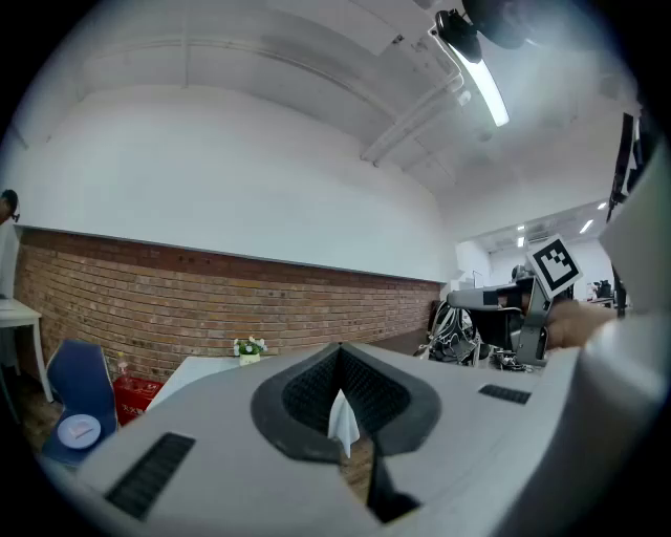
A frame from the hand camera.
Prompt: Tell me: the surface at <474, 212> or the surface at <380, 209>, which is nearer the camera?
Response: the surface at <380, 209>

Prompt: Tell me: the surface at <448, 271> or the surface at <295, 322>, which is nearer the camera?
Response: the surface at <295, 322>

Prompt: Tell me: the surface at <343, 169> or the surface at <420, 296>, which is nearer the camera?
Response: the surface at <343, 169>

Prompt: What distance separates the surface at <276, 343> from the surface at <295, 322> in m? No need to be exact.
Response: about 0.2 m

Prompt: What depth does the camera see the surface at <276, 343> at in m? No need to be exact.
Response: about 1.0 m

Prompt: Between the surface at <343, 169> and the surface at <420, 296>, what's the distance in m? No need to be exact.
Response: about 1.8 m

